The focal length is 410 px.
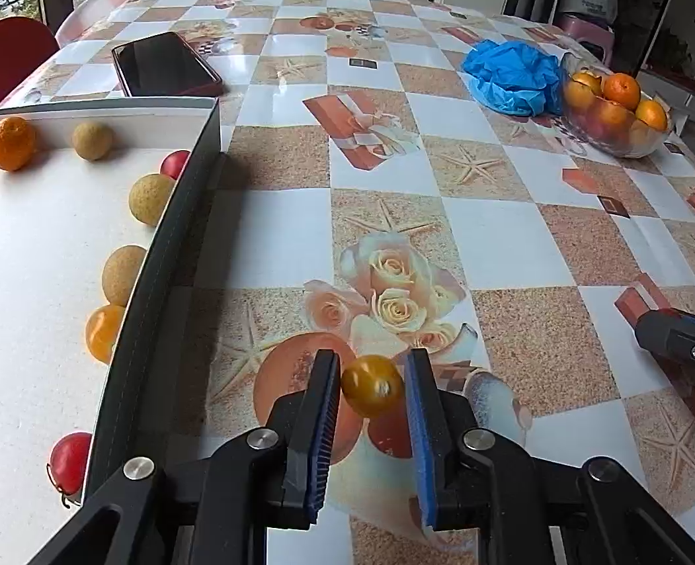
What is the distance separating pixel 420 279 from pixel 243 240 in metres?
0.085

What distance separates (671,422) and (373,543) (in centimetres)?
15.3

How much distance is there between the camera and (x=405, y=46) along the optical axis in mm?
379

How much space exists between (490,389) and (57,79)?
0.430 meters

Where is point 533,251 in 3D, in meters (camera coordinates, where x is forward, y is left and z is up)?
(0.206, -0.101, 0.016)

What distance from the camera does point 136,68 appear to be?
0.284 metres

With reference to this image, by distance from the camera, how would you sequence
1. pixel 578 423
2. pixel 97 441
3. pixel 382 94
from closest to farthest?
1. pixel 97 441
2. pixel 578 423
3. pixel 382 94

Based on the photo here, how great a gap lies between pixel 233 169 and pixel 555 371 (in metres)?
0.198

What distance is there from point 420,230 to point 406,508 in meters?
0.134

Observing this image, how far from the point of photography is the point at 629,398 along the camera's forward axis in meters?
0.153

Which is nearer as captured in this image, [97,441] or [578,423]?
[97,441]

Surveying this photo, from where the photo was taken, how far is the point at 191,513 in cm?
6.9

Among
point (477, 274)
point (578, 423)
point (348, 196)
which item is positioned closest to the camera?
point (578, 423)

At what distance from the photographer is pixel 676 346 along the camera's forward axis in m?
0.132

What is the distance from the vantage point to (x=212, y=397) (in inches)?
5.59

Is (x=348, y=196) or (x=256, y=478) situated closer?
(x=256, y=478)

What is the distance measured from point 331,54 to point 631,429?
375 millimetres

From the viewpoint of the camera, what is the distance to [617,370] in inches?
6.39

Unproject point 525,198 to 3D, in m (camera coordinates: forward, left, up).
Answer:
(0.234, -0.111, 0.052)

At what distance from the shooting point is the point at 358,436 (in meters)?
0.139

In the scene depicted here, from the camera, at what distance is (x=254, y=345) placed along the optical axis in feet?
0.515

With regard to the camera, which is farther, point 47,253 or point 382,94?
point 382,94

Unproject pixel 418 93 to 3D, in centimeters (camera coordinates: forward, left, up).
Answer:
(30.7, -5.7, 15.5)
